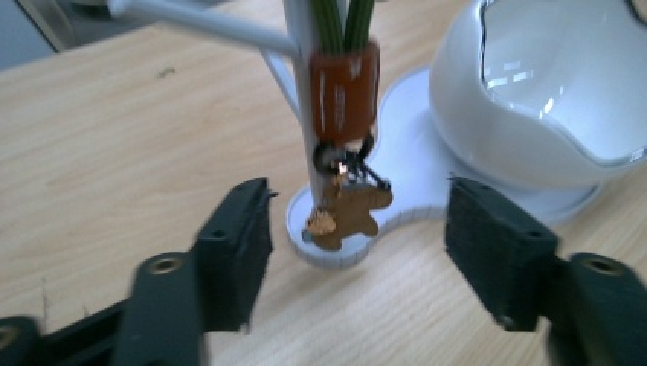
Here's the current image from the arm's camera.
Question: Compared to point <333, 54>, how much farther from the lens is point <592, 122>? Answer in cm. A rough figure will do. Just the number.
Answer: 10

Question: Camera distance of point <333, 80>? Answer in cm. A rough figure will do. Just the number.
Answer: 11

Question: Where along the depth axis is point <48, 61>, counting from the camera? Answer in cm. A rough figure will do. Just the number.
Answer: 34

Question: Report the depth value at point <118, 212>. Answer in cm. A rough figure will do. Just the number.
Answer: 23

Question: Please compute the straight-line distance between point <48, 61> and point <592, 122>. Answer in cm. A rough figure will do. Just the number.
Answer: 48

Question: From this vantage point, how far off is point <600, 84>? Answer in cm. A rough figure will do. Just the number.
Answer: 21

